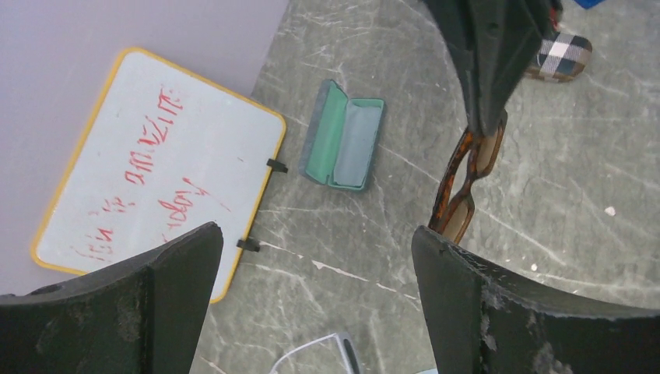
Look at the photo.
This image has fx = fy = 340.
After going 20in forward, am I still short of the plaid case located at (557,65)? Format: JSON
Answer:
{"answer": false}
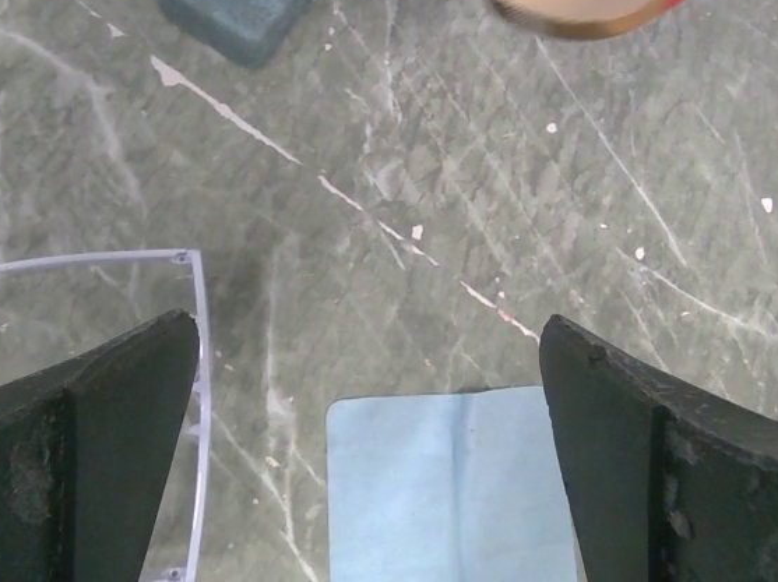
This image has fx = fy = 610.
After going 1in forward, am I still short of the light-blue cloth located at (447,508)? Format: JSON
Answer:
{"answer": false}
